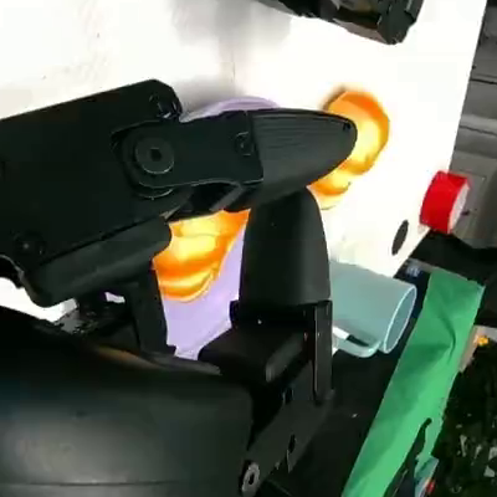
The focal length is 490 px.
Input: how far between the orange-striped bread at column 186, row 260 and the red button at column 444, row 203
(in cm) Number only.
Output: 59.8
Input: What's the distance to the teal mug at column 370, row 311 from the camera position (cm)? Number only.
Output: 50.2
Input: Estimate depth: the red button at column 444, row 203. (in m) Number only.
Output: 0.758
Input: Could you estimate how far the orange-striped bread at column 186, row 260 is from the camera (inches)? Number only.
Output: 10.7
